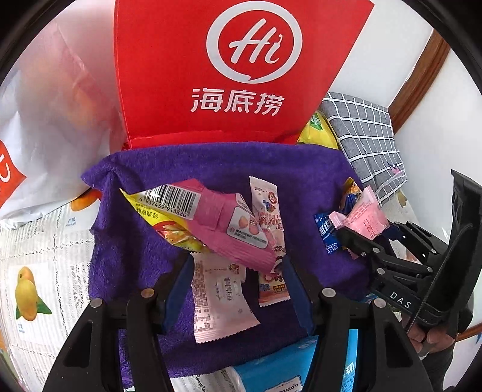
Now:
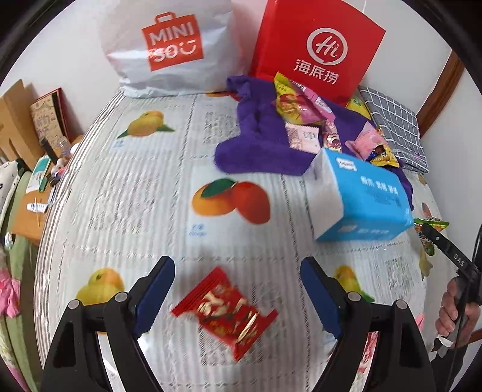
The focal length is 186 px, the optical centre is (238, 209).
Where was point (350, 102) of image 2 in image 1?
[305, 128]
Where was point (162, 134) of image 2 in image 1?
[44, 317]
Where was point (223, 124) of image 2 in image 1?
hidden
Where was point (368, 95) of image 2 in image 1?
[331, 105]
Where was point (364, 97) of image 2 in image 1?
[327, 111]
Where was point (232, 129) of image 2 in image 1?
hidden
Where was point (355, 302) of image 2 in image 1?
on the gripper
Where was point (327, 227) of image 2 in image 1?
out of view
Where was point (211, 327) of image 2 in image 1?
out of view
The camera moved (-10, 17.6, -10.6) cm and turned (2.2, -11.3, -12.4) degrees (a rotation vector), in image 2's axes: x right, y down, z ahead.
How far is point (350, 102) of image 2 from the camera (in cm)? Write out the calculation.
In image 1: (305, 128)
Lens distortion: too large to triangulate
Estimated depth ≈ 33.7 cm
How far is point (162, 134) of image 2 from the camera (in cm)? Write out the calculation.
In image 1: (44, 317)
Lens distortion: too large to triangulate
Estimated depth ≈ 22.2 cm
